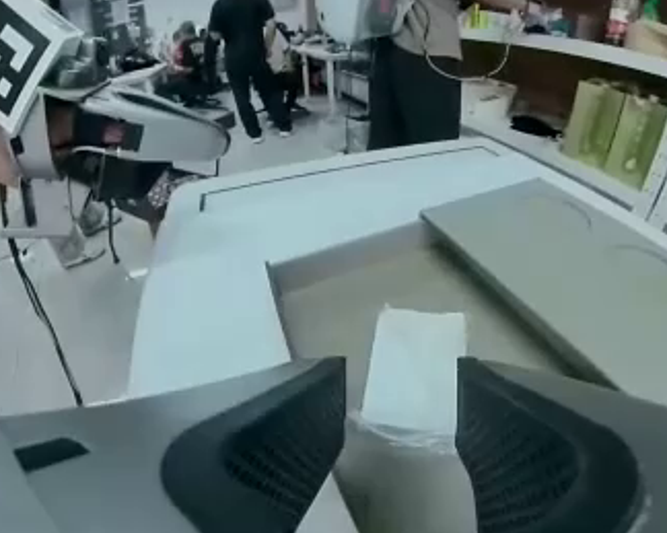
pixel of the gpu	not visible
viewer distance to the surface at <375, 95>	105.5 cm
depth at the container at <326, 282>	28.1 cm
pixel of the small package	<412, 365>
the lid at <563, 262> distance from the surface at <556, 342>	7.1 cm
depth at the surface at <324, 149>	259.9 cm
